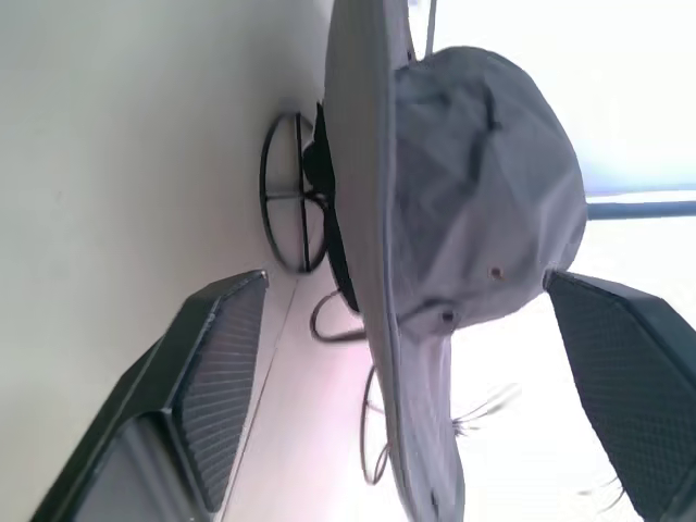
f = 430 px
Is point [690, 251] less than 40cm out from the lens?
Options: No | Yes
No
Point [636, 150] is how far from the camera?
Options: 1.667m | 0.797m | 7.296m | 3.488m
0.797m
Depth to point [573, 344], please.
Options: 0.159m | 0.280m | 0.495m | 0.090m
0.090m
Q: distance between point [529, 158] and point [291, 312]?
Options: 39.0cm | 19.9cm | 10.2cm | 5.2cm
19.9cm
